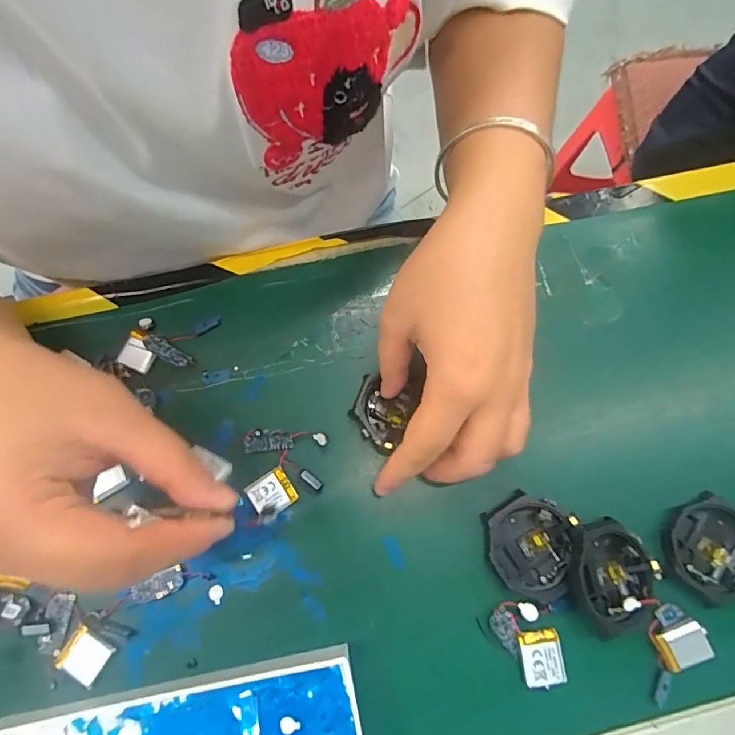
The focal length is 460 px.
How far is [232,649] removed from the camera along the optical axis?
0.232 m

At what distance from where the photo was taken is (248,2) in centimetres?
16.8

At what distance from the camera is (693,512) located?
25.6cm

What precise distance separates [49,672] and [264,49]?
30.6 centimetres

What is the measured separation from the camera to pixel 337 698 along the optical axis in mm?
225

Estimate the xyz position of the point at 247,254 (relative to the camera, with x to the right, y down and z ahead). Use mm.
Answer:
(-78, -73, 295)

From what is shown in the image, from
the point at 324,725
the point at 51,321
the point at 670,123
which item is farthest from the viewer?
the point at 670,123

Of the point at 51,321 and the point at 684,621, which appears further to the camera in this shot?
the point at 51,321

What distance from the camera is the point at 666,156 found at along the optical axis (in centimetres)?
57.5

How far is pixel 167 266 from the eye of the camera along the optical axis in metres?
0.294

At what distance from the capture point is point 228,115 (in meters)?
0.202

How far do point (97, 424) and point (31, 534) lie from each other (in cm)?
4.2

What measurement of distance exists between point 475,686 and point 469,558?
0.197 feet

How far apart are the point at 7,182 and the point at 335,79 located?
0.146 meters

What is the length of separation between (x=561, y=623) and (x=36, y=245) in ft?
1.097

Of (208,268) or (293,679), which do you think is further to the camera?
(208,268)

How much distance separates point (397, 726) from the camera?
230mm

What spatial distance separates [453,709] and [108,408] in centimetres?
22.0

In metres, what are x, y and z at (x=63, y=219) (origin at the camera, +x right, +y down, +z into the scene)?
(-0.147, -0.072, 0.217)

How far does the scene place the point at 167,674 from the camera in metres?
0.228

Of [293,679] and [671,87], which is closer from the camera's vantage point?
[293,679]

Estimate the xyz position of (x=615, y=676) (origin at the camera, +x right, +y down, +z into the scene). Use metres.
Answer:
(0.127, 0.158, 0.237)

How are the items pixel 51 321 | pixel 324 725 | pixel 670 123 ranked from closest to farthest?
pixel 324 725 < pixel 51 321 < pixel 670 123
